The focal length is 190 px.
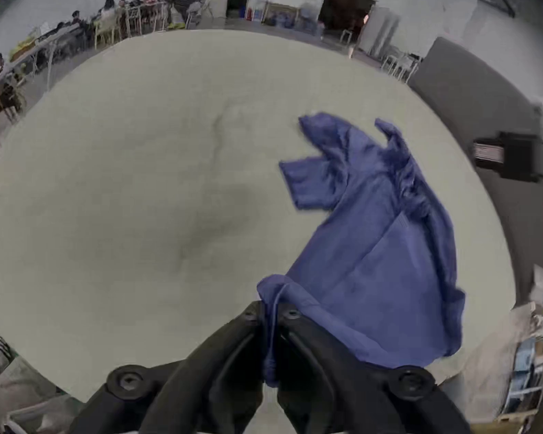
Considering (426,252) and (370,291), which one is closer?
(370,291)

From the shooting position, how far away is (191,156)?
10.08 inches

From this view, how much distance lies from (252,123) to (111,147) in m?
0.247

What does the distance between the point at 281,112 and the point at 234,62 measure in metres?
0.307

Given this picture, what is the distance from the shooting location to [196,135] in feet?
0.908

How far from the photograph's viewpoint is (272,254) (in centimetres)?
21.5

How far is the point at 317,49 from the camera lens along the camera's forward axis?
773 mm

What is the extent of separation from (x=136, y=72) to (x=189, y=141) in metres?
0.415

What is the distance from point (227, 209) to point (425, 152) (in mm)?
580

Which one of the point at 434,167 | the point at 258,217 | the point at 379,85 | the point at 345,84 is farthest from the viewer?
the point at 379,85

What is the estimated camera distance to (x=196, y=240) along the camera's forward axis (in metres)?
0.204

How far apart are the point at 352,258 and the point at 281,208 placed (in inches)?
4.14

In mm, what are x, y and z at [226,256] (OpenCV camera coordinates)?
(-48, 42, 203)

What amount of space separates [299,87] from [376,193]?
340 millimetres

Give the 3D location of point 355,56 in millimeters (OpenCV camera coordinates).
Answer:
(2115, -3983, 3483)

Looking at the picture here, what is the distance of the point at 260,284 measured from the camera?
0.644ft

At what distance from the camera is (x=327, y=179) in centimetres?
28.2

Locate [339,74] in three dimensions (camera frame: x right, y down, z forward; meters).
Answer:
(0.260, -0.540, 0.582)

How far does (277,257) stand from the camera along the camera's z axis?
0.703 ft

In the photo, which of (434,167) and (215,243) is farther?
(434,167)

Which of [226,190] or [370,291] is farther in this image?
[226,190]

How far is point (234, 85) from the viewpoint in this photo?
1.238 feet

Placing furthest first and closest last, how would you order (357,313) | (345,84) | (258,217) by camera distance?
(345,84)
(258,217)
(357,313)
